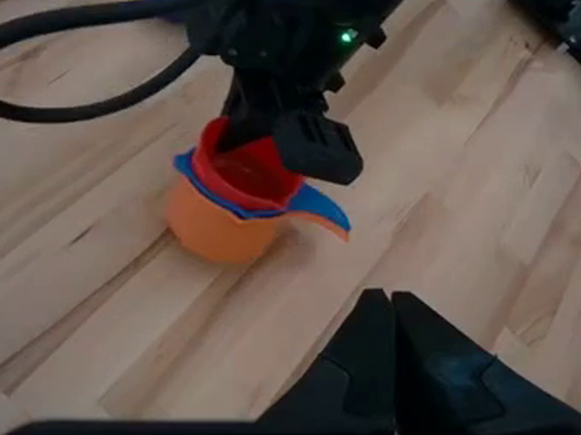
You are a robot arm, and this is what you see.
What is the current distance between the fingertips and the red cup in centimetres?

approximately 28.5 cm

